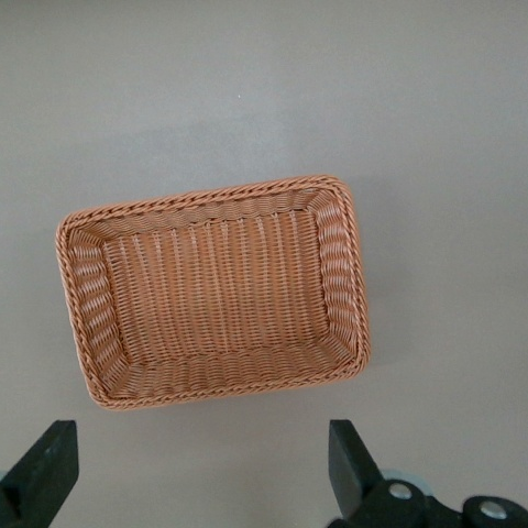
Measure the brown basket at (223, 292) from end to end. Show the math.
Physical size ≈ 34.2 cm
Opposite edges: (70, 314), (361, 273)
Size in the image = sqrt((361 - 70)^2 + (314 - 273)^2) = 294 px
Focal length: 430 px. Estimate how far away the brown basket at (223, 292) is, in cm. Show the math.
Distance = focal length * physical size / size in the image = 430 * 34.2 / 294 = 50.0 cm
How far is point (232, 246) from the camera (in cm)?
54.8
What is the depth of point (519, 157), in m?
0.535
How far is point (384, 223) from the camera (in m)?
0.548
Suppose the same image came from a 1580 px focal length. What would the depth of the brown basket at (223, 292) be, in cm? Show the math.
Distance = focal length * physical size / size in the image = 1580 * 34.2 / 294 = 183.8 cm
